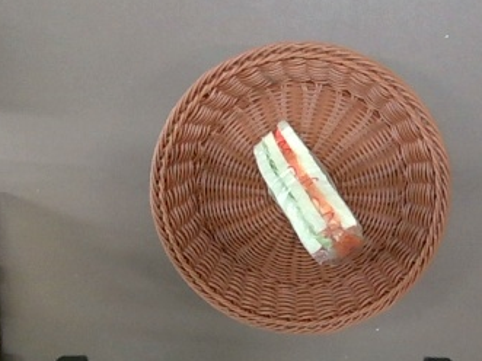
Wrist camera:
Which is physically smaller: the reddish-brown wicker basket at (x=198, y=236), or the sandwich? sandwich
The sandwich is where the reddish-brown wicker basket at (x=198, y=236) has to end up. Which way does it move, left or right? right
